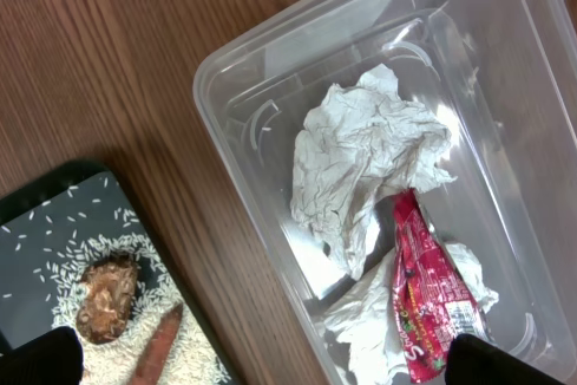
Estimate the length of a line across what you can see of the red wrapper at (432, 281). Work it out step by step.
Real size ≈ 4.7 cm
Endpoints: (392, 292), (459, 275)
Apparent size = √((459 − 392)² + (292 − 275)²) = 69 px
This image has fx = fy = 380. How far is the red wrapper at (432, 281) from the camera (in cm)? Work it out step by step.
Depth = focal length × real size ÷ apparent size = 380 × 4.7 ÷ 69 = 25.9 cm
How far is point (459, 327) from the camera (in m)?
0.273
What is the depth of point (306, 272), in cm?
30.7
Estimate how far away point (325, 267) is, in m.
0.306
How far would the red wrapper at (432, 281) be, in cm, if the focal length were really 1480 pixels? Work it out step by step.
Depth = focal length × real size ÷ apparent size = 1480 × 4.7 ÷ 69 = 100.8 cm
